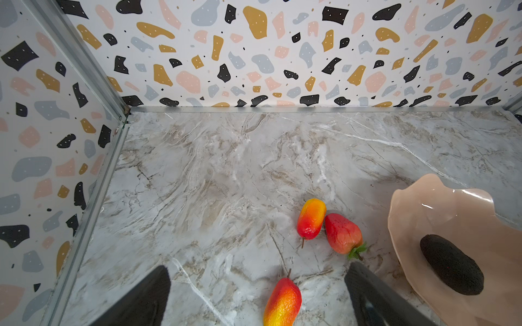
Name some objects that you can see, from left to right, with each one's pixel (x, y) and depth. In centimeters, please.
1. red yellow mango: [283, 305], 26.6 cm
2. red yellow mango: [311, 216], 33.2 cm
3. red strawberry: [344, 236], 31.4 cm
4. dark avocado: [457, 270], 29.4 cm

